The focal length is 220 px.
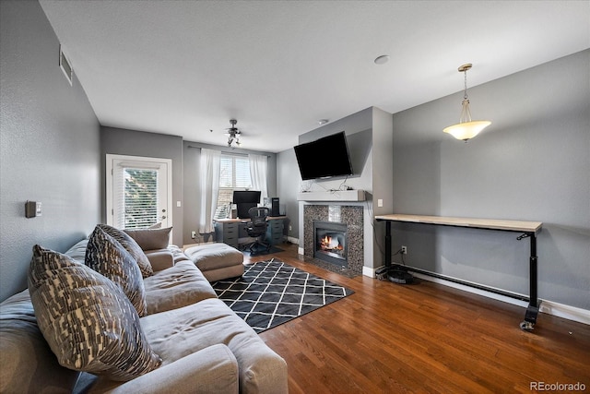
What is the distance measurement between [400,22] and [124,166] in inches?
191

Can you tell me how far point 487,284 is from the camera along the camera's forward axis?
268 centimetres

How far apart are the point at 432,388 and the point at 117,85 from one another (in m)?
4.15

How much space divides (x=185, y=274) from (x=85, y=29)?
2.22 meters

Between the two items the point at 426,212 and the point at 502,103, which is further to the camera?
the point at 426,212

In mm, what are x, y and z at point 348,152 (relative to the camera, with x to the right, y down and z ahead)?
(834, -696, 3473)

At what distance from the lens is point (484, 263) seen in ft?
8.85

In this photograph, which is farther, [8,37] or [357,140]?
[357,140]

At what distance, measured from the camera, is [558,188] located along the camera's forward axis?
7.39 feet

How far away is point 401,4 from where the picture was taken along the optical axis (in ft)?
5.15

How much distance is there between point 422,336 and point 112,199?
515 cm

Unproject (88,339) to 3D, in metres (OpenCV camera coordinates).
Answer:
(-0.68, 0.47, 0.73)

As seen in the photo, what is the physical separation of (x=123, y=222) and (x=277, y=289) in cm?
342

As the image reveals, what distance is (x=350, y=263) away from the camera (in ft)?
12.0

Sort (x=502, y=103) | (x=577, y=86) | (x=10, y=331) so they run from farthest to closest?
(x=502, y=103)
(x=577, y=86)
(x=10, y=331)

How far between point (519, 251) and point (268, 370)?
3.01 m

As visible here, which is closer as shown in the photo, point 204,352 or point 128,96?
point 204,352

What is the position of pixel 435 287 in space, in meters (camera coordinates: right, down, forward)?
(1.90, 1.22, 2.98)

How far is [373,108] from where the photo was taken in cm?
336

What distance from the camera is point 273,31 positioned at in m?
1.82

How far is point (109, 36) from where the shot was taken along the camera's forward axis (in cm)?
184

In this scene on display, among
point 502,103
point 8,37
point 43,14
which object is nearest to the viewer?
point 8,37

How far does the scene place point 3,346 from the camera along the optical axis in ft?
2.12
